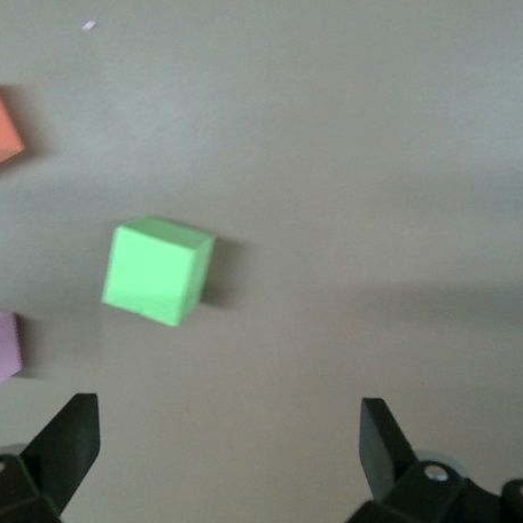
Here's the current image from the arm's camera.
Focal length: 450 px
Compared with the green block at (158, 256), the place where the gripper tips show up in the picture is lower.
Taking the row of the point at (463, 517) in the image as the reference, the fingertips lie above it.
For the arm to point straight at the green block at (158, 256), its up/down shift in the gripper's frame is 5 cm up.
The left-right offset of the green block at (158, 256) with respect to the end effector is 6 cm to the left.
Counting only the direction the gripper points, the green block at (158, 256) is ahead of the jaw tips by 16 cm.
